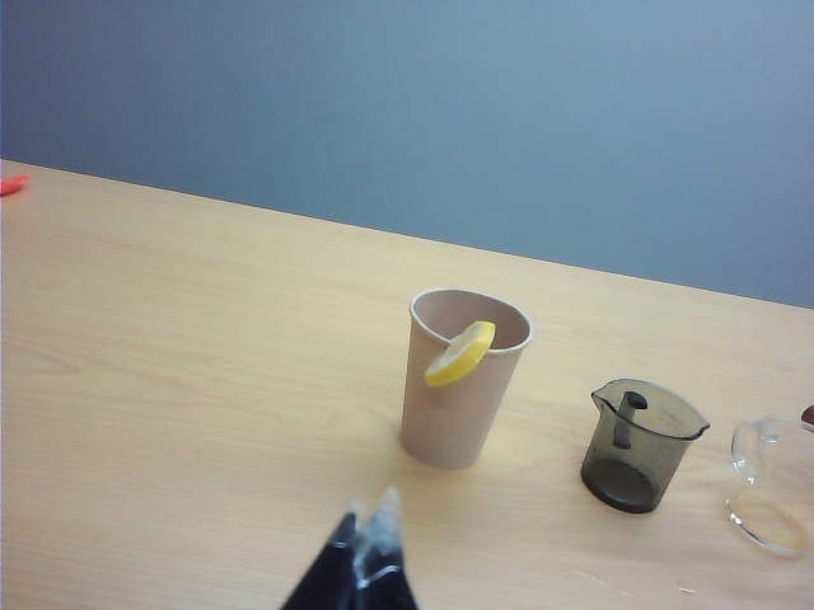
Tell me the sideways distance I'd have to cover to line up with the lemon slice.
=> right 3.2 cm
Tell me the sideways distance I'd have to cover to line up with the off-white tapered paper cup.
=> right 2.5 cm
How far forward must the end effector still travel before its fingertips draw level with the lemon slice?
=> 17.7 cm
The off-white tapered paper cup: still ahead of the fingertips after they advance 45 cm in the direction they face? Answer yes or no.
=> no
